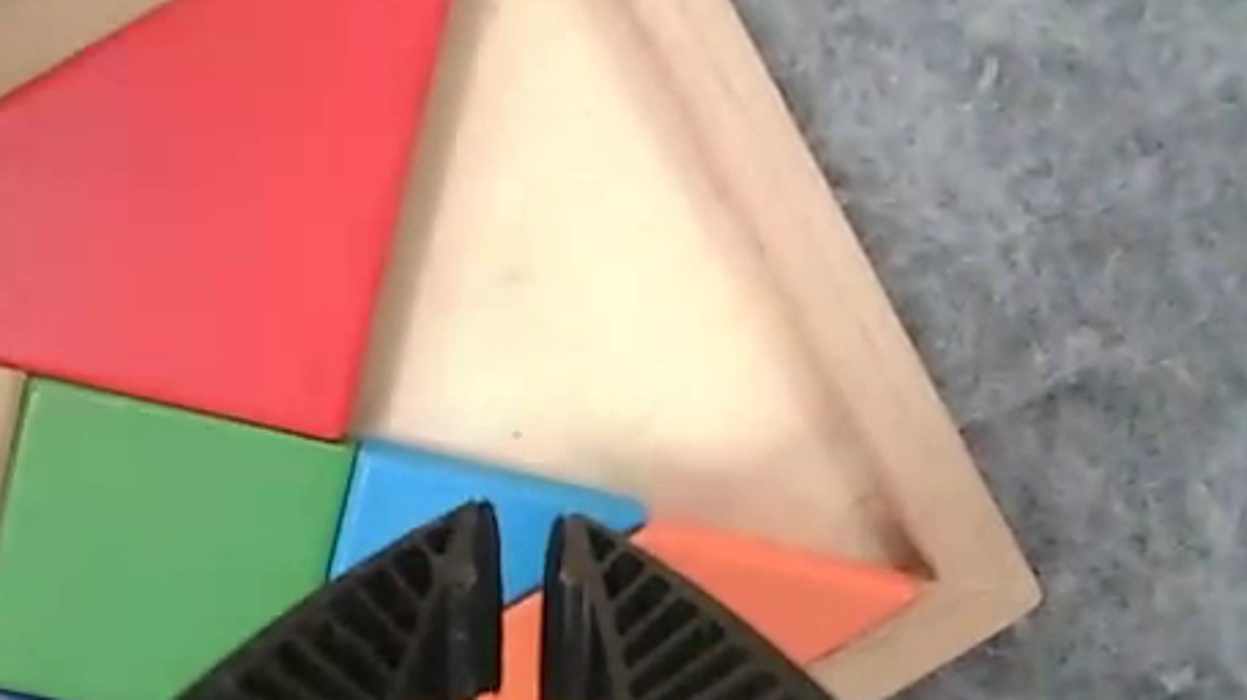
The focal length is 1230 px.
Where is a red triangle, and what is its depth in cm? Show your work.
Pixel: (162, 222)
Edge pixels: (87, 51), (309, 432)
Span in pixels = √((309 − 87)² + (432 − 51)²) = 441 px
True span ≈ 4.7 cm
Depth = focal length × true span ÷ span in pixels = 1230 × 4.7 ÷ 441 = 13.1 cm
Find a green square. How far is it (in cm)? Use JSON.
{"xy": [162, 531], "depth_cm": 13.8}
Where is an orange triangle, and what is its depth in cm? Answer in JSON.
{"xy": [805, 600], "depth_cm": 14.9}
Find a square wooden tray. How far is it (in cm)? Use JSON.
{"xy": [600, 50], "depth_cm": 14.5}
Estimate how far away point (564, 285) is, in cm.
14.8
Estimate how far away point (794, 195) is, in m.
0.14
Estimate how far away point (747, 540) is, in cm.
14.9
